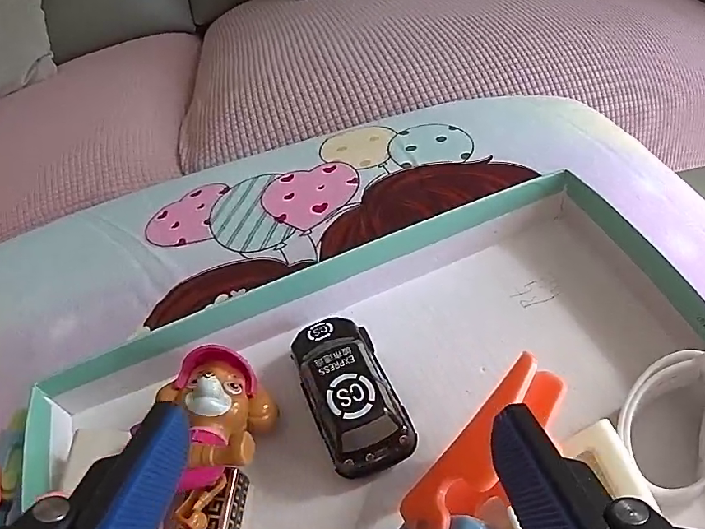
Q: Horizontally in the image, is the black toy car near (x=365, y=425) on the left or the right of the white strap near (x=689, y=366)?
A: left
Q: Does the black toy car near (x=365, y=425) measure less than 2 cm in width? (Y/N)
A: N
